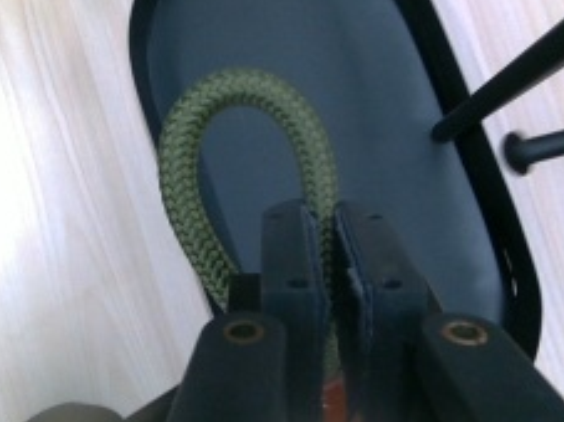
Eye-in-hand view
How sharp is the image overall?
The image is somewhat soft and low in resolution, with slight blur.

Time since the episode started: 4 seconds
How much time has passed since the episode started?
4 seconds have passed since the episode started.

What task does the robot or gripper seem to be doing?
It seems to be picking up or placing a green braided rope.

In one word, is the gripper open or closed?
Closed

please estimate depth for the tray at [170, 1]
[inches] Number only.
11.4

